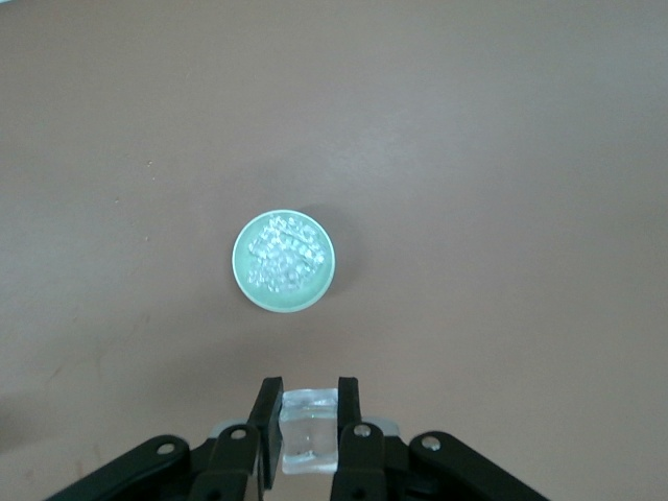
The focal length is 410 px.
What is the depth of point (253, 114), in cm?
55.5
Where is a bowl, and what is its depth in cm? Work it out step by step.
Pixel: (283, 260)
Opposite edges: (232, 261), (335, 261)
Apparent size = 335 - 232 = 103 px
Real size: about 13.6 cm
Depth = focal length * real size / apparent size = 410 * 13.6 / 103 = 54.1 cm
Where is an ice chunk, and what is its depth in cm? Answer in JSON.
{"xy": [308, 433], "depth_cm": 14.5}
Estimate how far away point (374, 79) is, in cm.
55.4
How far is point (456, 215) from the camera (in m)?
0.58
